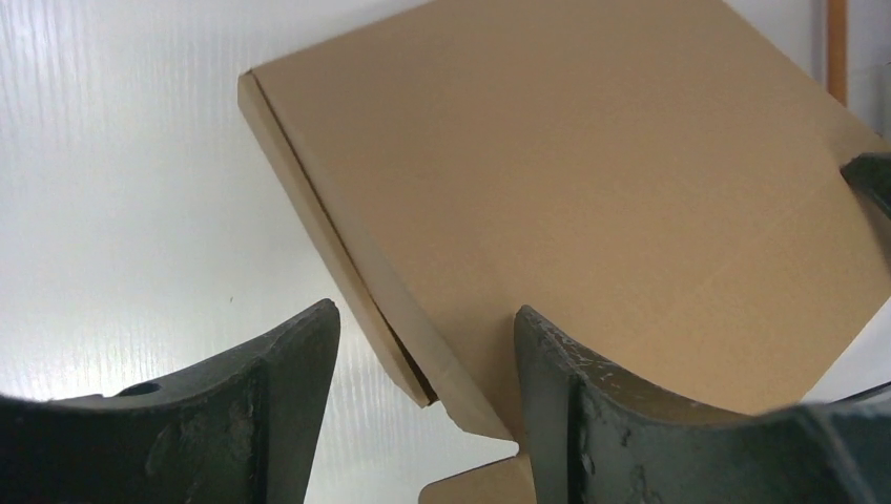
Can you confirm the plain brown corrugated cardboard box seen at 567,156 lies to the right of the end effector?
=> yes
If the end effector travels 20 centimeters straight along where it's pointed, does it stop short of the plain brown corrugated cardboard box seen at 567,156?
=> no
